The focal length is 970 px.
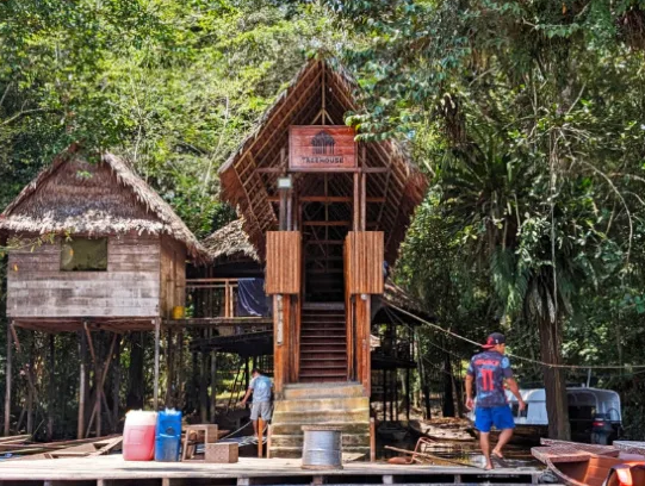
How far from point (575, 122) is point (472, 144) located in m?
2.12

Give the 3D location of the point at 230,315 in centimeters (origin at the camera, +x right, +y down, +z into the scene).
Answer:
(-197, 155, 2090)

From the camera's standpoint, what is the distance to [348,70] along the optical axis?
13742 millimetres

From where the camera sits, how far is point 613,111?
1522 cm

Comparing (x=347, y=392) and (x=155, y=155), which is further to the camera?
(x=155, y=155)

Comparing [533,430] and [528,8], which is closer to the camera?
[528,8]

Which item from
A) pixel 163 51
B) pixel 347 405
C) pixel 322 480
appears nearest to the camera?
pixel 322 480

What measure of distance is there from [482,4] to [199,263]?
1235cm

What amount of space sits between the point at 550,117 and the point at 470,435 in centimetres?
899

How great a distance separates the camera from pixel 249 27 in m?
26.4

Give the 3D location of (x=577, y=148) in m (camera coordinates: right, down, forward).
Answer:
(3.75, -1.39, 14.13)

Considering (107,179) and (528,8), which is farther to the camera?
(107,179)

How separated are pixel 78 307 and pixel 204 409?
573 cm

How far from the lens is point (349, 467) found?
1100cm

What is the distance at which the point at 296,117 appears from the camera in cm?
1504

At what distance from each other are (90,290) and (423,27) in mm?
10183

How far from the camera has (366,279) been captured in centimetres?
1440

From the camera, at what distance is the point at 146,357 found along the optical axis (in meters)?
25.2

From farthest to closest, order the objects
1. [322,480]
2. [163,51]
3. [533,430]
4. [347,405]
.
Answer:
[163,51]
[533,430]
[347,405]
[322,480]

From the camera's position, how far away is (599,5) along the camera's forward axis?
10.8 metres

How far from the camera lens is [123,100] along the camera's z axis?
21.3m

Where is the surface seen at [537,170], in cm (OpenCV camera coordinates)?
(335, -113, 1504)

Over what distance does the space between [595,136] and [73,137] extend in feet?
31.1
